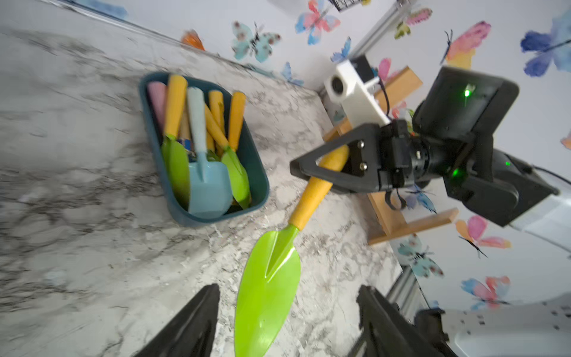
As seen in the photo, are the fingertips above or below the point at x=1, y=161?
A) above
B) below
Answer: B)
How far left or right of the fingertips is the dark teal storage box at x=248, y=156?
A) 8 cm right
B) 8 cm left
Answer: B)
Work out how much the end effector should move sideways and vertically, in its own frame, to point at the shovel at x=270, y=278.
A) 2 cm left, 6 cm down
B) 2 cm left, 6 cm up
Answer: A)
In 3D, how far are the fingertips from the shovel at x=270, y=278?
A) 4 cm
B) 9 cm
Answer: B)
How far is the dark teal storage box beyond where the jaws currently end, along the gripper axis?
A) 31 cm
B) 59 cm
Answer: A)
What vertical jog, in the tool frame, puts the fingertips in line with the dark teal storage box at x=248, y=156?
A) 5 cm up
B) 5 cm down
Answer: B)
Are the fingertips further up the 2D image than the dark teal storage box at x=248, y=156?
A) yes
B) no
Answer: B)
